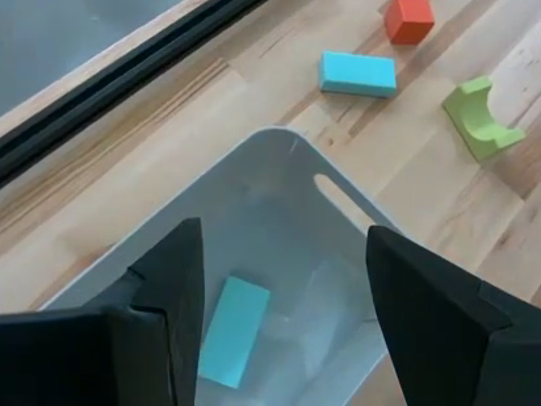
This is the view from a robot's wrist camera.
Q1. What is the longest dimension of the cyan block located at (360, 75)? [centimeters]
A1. ~6.3cm

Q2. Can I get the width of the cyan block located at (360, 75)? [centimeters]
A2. ~3.2cm

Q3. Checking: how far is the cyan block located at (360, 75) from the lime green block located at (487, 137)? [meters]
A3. ~0.112m

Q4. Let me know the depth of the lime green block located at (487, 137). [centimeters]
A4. ~33.7cm

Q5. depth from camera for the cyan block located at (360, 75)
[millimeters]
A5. ~345mm

